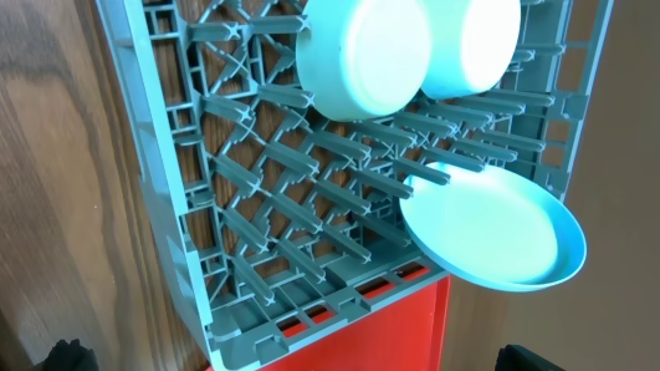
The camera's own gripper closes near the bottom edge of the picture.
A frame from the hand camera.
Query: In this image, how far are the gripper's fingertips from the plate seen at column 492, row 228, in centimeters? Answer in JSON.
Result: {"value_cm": 39.1}
